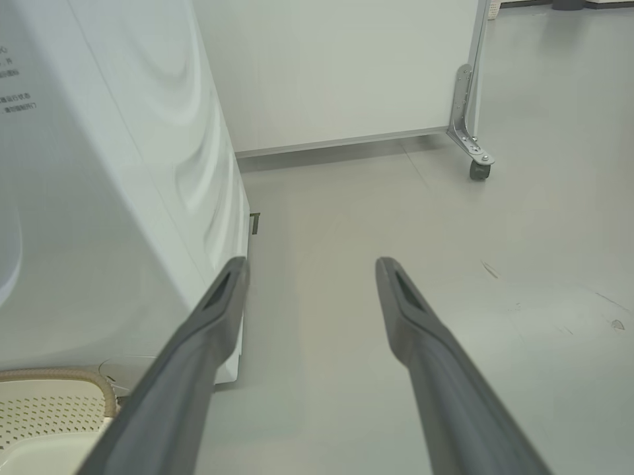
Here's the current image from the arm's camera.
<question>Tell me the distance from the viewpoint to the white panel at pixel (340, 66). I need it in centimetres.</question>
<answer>82 cm</answer>
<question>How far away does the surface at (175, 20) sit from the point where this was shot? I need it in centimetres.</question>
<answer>46 cm</answer>
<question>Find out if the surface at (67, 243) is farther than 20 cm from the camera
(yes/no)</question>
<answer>yes</answer>
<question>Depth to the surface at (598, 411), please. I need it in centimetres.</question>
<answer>41 cm</answer>
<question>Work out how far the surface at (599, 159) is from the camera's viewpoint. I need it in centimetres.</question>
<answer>88 cm</answer>
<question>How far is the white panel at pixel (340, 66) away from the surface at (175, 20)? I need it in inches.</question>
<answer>18 in</answer>
